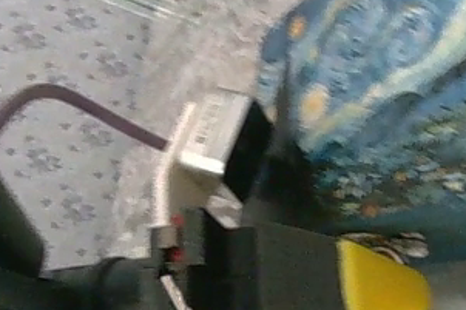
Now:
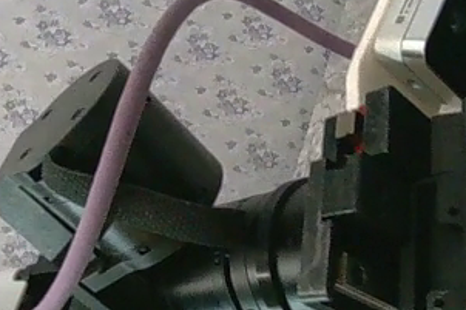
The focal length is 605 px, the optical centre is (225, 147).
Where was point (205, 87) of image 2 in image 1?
[15, 148]
